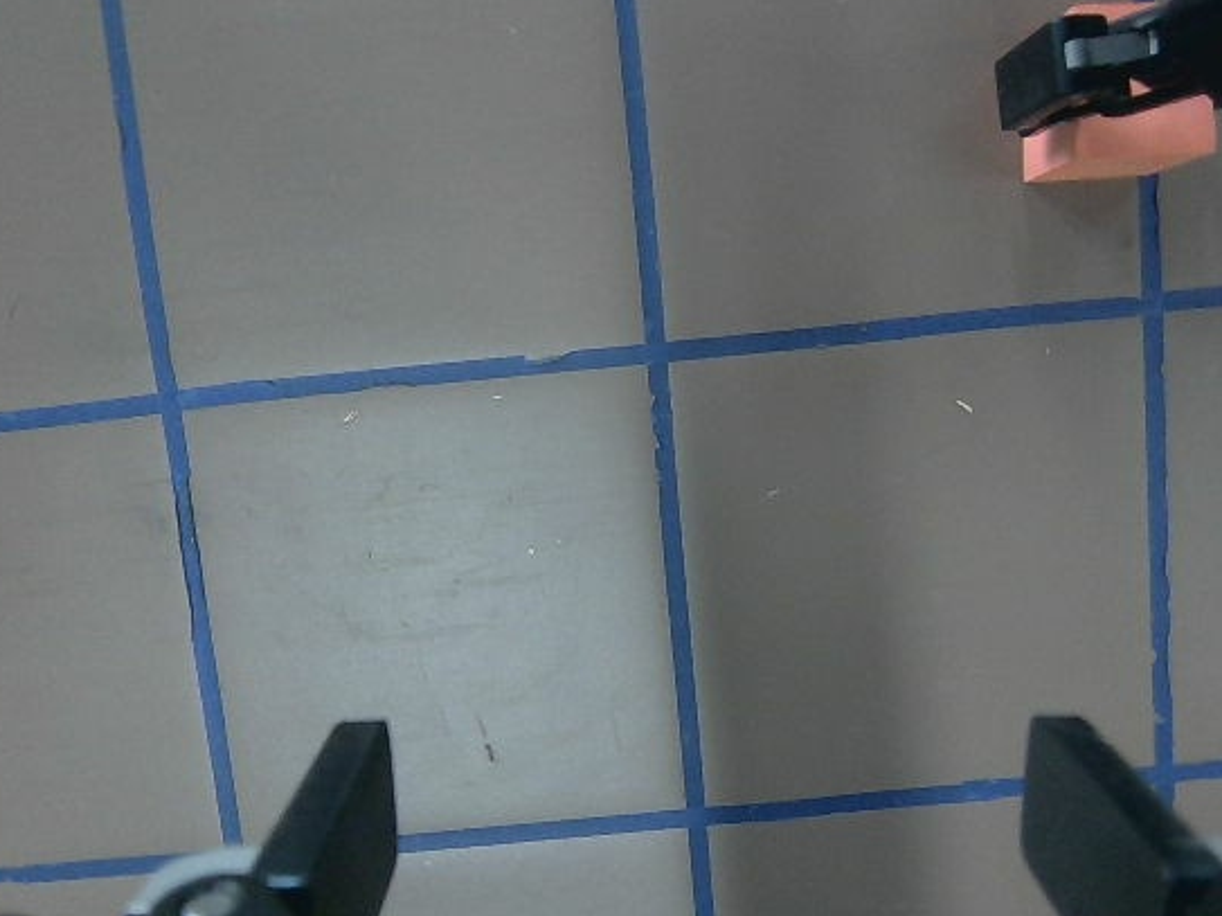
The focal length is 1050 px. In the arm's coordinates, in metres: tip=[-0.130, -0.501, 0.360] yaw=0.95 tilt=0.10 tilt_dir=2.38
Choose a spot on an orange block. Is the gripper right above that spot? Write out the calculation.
Orange block: at (1146, 142)
Going straight down, the gripper lands at: (663, 484)
Offset right in the image ~ 0.202 m
Offset up in the image ~ 0.148 m
Image right, in the arm's axes = (cos(yaw), sin(yaw)) = (cos(0.95), sin(0.95)) = (0.582, 0.813)
Image up, in the arm's axes = (-sin(yaw), cos(yaw)) = (-0.813, 0.582)
Move = offset right * image right + offset up * image up = 0.202 * (0.582, 0.813) + 0.148 * (-0.813, 0.582) = (-0.003, 0.250) m
New position = tip + move = (-0.130, -0.501) + (-0.003, 0.250) = (-0.133, -0.251) m
Length of the move = sqrt((-0.003)**2 + 0.250**2) = 0.250 m
Lined up (within 0.02 m)? 0.250 >= 0.02, so no
